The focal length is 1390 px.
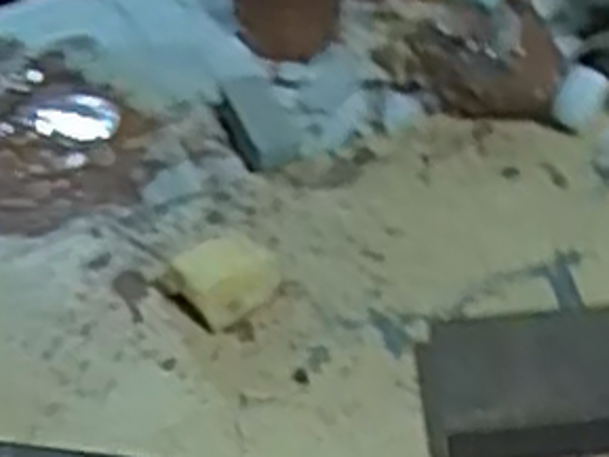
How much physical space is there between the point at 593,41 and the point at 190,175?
0.235 metres

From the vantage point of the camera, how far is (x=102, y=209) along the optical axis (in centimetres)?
73.7

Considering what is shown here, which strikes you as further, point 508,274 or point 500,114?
point 500,114

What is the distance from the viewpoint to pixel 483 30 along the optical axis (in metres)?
0.779

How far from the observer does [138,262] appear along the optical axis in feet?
2.296

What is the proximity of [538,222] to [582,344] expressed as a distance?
11.5 centimetres

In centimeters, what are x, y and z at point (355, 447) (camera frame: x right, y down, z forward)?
(2.2, 9.5, 59.4)

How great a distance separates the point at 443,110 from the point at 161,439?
0.260 meters

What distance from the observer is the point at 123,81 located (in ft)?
2.736

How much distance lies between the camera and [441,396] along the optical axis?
586mm

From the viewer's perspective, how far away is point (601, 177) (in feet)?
2.350

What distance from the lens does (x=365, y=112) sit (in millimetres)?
776

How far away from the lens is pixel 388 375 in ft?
2.065

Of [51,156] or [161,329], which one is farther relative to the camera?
[51,156]

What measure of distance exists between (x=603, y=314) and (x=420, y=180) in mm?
159

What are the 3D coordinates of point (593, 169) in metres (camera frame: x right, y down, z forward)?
(0.151, -0.031, 0.723)

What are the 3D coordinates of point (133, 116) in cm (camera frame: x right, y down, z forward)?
(-10.0, -6.5, 82.2)

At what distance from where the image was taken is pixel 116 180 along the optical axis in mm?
780

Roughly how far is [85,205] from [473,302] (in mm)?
225

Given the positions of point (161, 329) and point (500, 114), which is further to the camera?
point (500, 114)

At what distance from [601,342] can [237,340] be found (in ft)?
0.563
